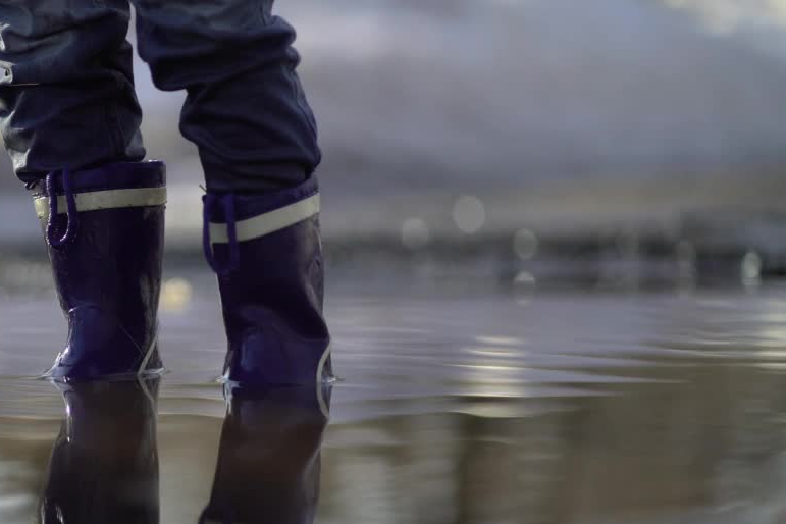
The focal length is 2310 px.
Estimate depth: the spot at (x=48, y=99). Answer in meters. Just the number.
2.018

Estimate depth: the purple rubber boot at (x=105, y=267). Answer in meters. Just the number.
1.990

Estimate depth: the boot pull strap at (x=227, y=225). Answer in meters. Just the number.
1.898

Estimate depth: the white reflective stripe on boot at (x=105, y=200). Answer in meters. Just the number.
1.997

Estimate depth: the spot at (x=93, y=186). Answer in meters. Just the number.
2.000

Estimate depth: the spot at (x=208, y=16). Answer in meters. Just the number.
1.858

